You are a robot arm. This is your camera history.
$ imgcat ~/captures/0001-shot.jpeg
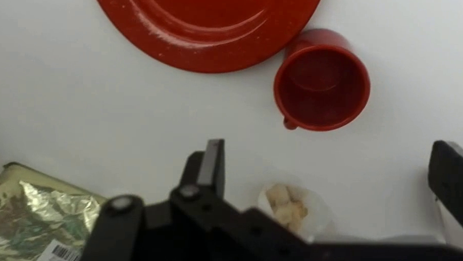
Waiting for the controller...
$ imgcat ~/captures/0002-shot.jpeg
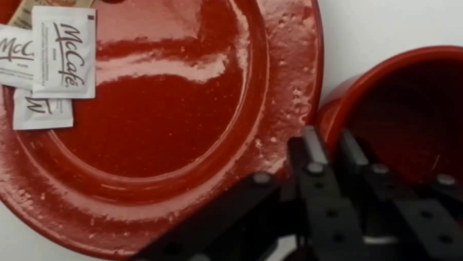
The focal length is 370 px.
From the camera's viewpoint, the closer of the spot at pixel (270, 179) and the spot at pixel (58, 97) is the spot at pixel (270, 179).
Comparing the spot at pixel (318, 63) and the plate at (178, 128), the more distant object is the plate at (178, 128).
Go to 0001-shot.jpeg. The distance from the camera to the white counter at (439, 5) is 373 millimetres.
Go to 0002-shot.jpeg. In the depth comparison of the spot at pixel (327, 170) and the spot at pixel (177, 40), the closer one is the spot at pixel (327, 170).
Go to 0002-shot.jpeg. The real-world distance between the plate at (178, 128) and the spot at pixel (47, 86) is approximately 95 millimetres.
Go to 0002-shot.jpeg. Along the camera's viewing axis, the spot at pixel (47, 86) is 264 millimetres out.
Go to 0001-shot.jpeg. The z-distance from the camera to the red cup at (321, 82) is 435 millimetres.
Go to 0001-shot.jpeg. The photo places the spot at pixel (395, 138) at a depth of 459 millimetres.
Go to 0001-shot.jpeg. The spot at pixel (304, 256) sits 83 millimetres from the camera.
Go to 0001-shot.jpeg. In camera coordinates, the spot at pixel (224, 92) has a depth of 469 millimetres.
